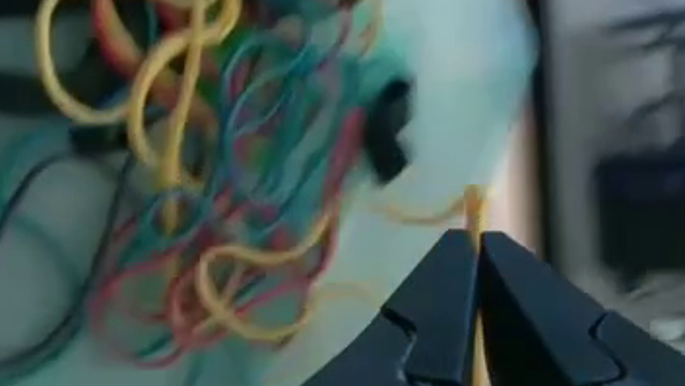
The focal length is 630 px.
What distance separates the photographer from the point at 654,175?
242.2 cm

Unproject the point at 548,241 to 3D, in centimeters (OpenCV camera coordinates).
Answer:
(14.5, 3.4, 43.5)

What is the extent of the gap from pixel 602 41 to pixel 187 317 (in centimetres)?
287.2

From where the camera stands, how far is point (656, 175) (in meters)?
2.42

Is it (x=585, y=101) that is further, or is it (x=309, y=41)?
(x=585, y=101)

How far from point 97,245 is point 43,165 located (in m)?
0.03

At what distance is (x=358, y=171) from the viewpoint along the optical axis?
0.997ft

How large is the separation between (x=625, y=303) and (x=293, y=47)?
107.90 inches

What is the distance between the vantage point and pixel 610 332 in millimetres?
67

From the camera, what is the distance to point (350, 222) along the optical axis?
0.30 m

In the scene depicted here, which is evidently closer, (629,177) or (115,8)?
(115,8)

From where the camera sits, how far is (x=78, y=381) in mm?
212

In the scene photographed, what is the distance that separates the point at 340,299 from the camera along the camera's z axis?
0.29 meters

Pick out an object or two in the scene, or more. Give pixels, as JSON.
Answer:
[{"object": "thin yellow band", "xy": [472, 218]}]

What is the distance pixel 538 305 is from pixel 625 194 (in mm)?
2662

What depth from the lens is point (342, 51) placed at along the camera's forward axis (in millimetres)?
280

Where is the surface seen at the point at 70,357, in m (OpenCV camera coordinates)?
(-0.082, 0.050, 0.210)

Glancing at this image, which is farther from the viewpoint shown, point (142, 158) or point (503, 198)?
point (503, 198)
